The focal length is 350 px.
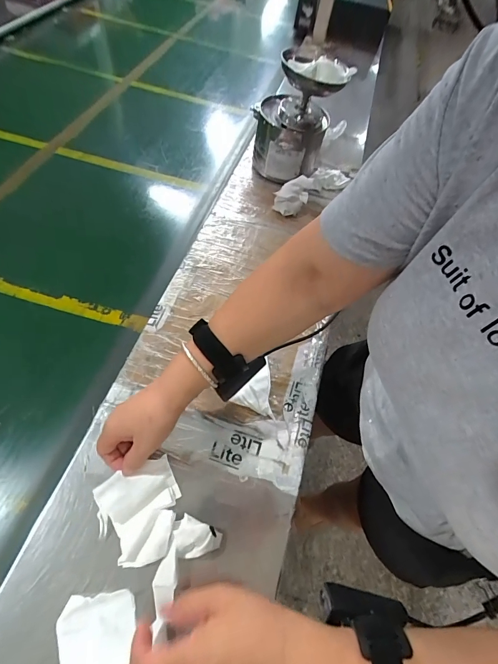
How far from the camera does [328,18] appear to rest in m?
1.194

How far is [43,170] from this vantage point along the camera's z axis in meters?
0.734

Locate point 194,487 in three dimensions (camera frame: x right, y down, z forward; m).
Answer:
(-0.065, 0.184, 0.411)

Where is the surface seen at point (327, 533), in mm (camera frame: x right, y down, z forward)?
(242, 617, 1065)

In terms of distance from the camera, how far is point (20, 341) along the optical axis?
1.703 feet

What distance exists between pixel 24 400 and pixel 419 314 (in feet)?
1.607

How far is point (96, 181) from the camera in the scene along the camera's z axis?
2.487 feet

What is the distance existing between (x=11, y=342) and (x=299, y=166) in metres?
0.621

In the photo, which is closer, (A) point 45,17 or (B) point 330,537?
(B) point 330,537

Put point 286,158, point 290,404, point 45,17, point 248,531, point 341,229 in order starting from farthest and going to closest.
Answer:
point 45,17
point 286,158
point 290,404
point 248,531
point 341,229

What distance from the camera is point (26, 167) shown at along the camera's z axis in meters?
0.770

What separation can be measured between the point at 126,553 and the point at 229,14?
229.5cm

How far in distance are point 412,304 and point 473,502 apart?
13.8cm

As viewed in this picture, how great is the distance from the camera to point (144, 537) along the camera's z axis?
0.371 metres

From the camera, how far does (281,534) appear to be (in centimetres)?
40.8

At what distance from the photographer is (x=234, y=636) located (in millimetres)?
256

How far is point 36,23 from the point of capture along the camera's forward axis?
130.2 cm

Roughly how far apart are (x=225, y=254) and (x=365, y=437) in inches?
14.81

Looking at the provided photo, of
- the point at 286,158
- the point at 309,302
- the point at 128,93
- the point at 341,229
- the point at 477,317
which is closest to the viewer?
the point at 477,317

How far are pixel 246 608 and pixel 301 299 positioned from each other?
261 mm

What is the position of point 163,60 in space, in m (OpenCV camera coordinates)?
(-0.285, -0.902, 1.155)

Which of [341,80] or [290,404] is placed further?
[341,80]

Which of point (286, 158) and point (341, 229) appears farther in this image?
point (286, 158)
